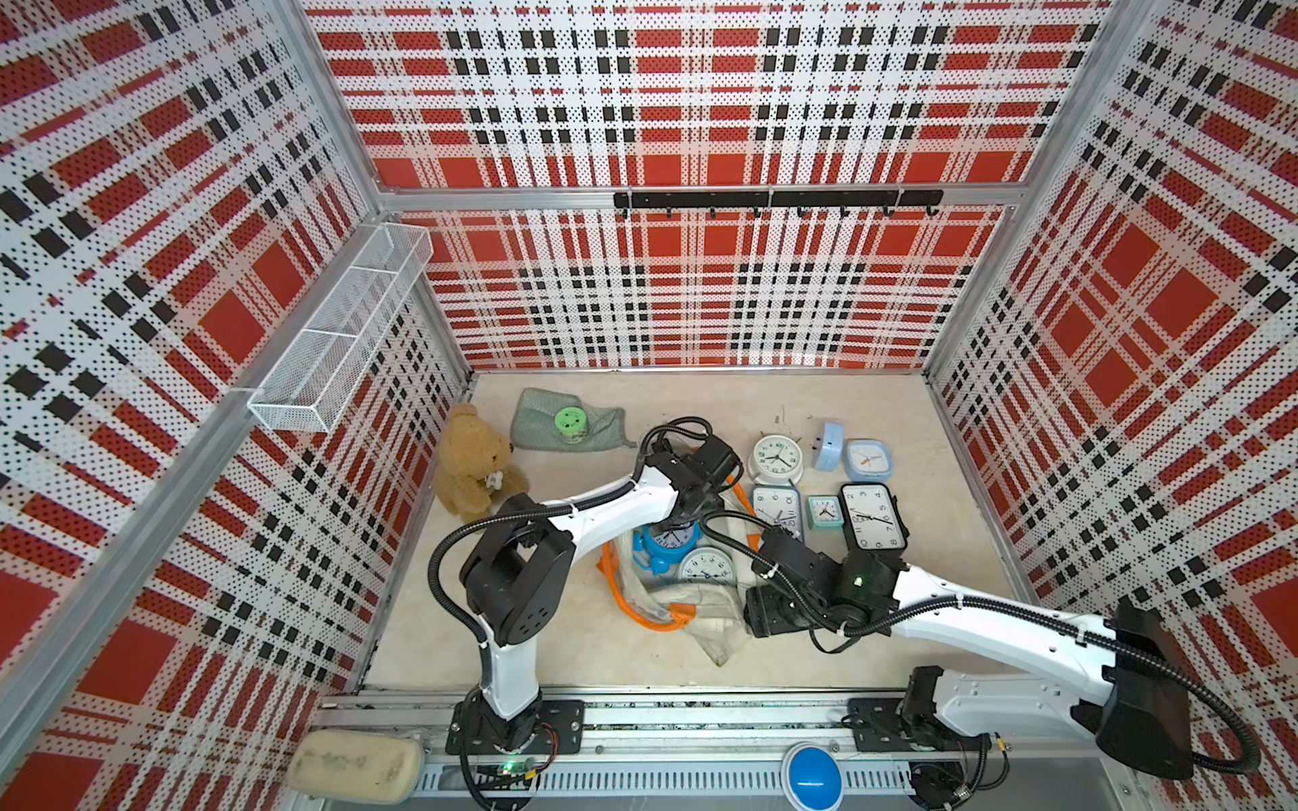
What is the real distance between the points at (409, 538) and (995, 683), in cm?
101.3
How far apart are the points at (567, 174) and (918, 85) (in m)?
0.60
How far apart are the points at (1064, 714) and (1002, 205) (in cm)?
85.5
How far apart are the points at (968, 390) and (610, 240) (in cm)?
86.3
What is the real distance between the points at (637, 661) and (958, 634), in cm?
51.3
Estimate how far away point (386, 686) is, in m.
0.80
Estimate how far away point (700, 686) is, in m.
0.80
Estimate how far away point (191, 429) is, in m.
0.58
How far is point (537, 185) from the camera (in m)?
0.91
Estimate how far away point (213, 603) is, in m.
0.60
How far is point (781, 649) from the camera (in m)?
0.83
